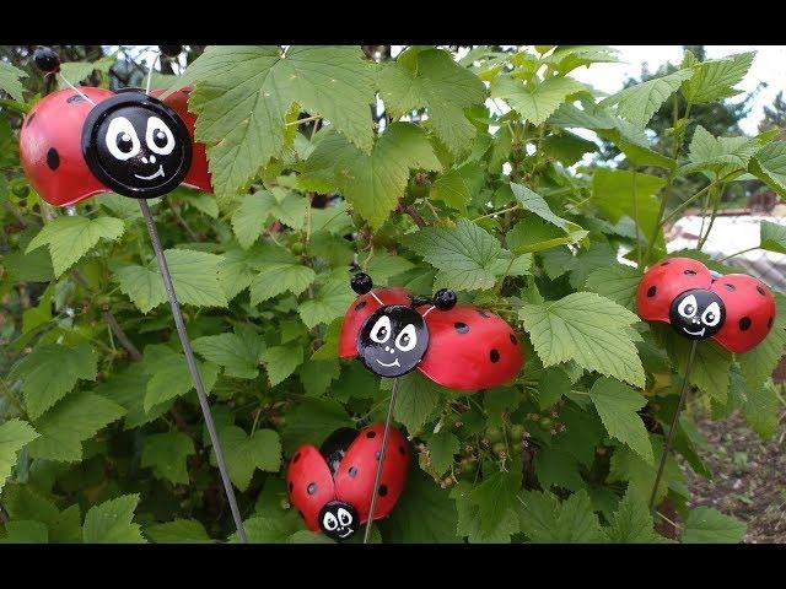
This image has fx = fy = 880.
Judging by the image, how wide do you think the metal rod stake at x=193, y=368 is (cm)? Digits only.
0.3
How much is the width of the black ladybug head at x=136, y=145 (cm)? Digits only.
4.4
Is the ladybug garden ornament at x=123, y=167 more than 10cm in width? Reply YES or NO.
NO
